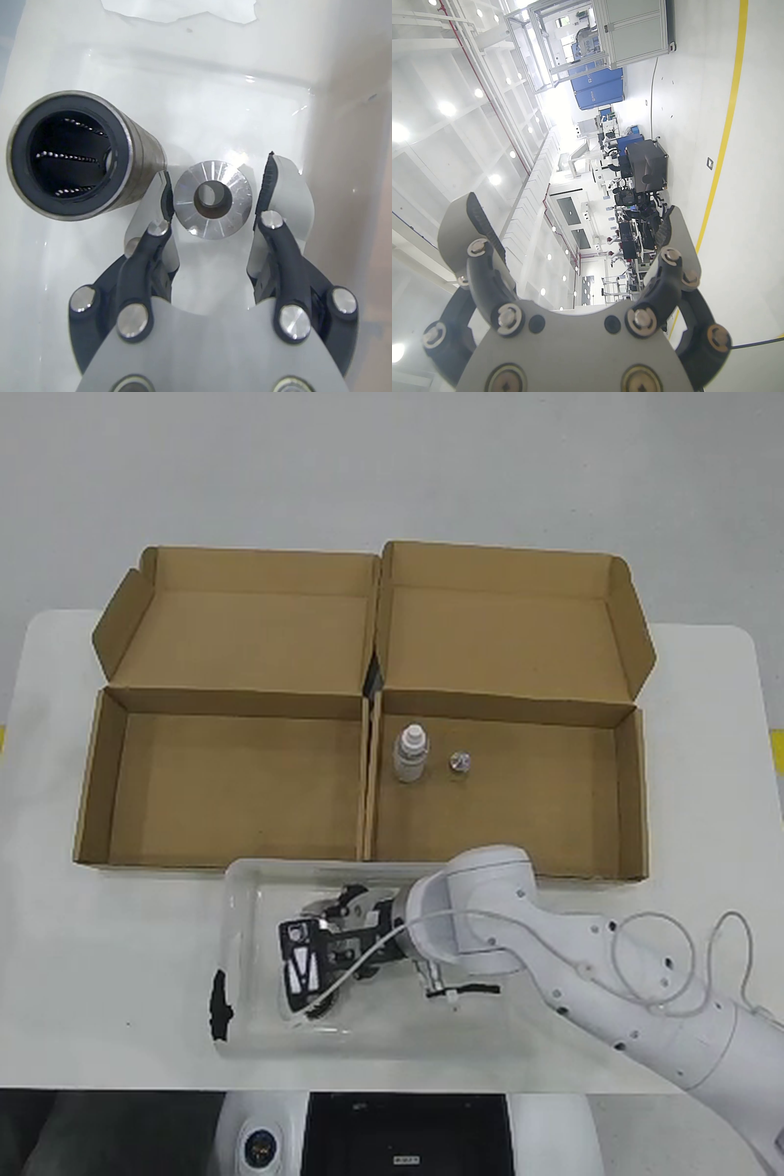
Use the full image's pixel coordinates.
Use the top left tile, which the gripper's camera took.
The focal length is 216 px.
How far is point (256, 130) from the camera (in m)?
0.16
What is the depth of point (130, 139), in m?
0.08
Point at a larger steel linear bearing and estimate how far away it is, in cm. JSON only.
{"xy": [76, 161], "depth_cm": 11.0}
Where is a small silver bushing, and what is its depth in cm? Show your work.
Pixel: (231, 196)
Opposite edges: (204, 161), (221, 239)
Size in the image = √((221 - 204)² + (239 - 161)²) = 80 px
Real size ≈ 3.8 cm
Depth = focal length × real size / size in the image = 216 × 3.8 / 80 = 10.3 cm
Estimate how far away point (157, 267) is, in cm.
7.7
